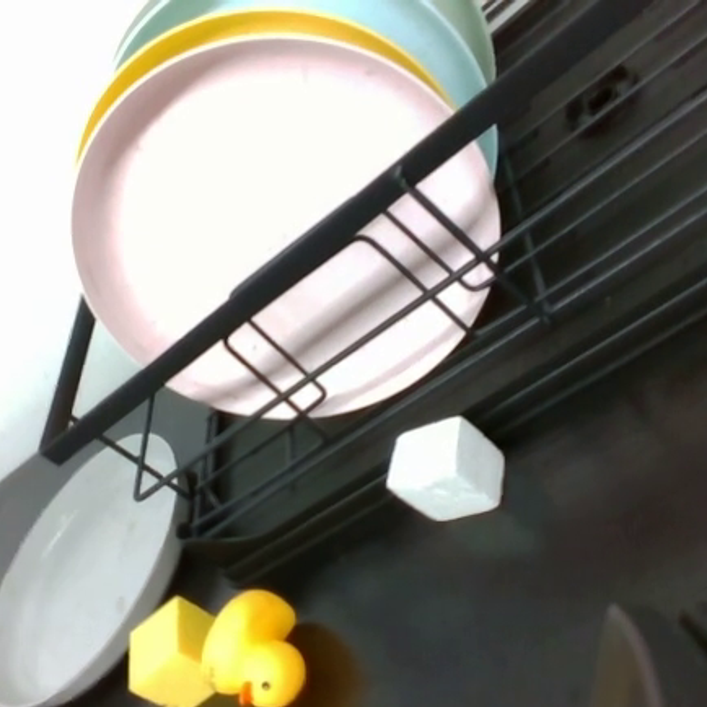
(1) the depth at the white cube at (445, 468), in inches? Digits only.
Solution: 16
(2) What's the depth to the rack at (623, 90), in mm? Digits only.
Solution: 492
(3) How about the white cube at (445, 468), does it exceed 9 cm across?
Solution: No.
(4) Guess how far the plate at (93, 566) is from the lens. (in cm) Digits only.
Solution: 63
